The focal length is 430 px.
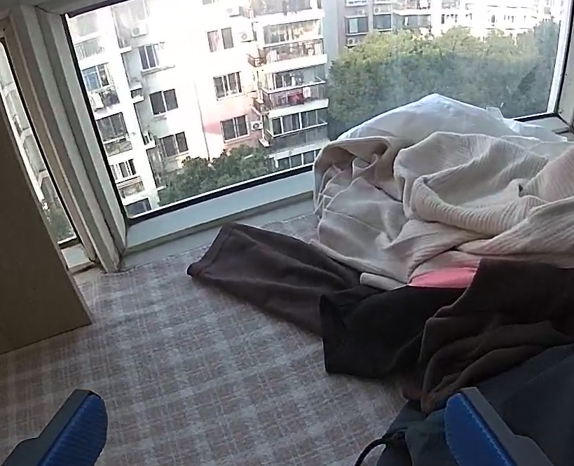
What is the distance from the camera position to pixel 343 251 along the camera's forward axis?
0.454 metres

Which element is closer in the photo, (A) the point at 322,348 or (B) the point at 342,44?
(A) the point at 322,348

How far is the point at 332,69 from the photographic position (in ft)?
1.737

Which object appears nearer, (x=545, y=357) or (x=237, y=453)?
(x=545, y=357)

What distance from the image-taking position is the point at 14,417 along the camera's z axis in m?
0.330

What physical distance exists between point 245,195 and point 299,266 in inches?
5.92

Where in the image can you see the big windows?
(318, 87)

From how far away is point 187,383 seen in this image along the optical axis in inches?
14.17

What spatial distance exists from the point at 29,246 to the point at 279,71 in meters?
0.347

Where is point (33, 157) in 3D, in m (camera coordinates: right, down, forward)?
(-0.269, -0.086, 0.400)

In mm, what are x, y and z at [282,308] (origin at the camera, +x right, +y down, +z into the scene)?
(-5, 73, 414)

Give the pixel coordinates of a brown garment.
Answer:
[514, 319]

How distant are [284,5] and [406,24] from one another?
0.599ft

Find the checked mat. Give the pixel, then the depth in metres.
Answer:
(178, 368), 0.374 metres

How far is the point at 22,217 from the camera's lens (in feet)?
1.134

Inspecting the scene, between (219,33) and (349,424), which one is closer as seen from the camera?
(349,424)

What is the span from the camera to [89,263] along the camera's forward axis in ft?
1.599

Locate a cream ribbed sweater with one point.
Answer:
(528,207)

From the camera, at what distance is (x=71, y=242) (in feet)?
1.627

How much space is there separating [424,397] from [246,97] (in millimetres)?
388

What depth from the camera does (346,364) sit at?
0.360 m
